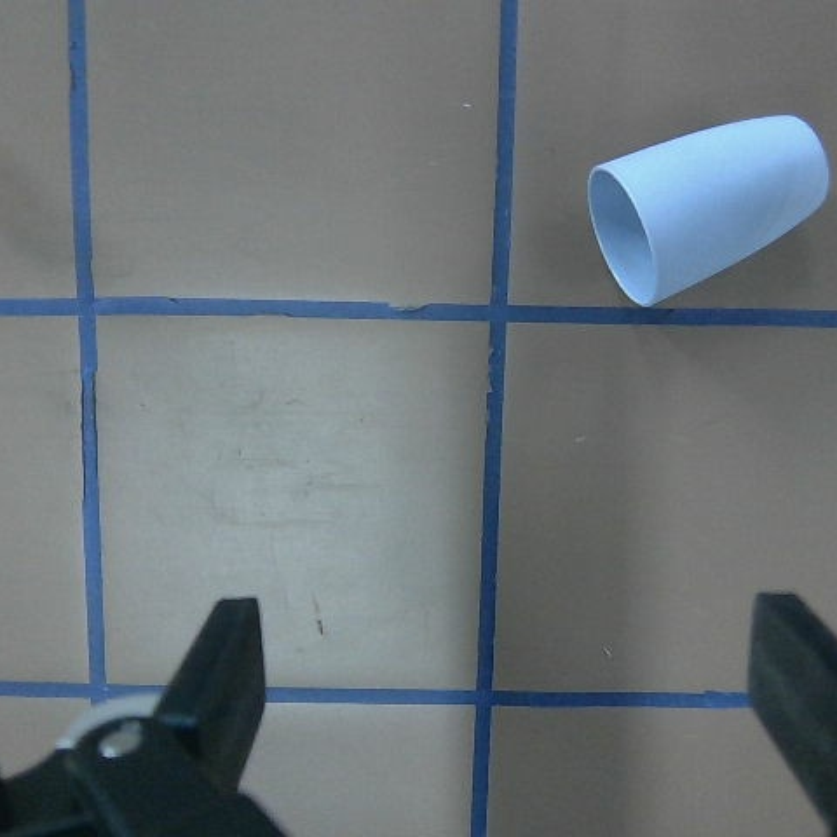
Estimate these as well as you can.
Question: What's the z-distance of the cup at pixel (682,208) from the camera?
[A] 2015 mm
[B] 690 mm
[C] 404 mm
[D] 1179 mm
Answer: [C]

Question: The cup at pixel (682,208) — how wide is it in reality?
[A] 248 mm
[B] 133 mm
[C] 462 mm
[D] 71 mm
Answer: [D]

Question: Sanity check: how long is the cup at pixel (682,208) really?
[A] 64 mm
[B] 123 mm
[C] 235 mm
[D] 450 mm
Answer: [B]

